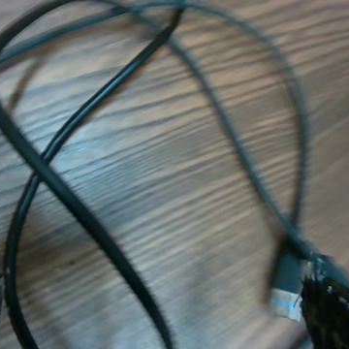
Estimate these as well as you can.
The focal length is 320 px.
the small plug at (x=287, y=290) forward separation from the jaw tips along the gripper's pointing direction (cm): 5.3
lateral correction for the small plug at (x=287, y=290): right
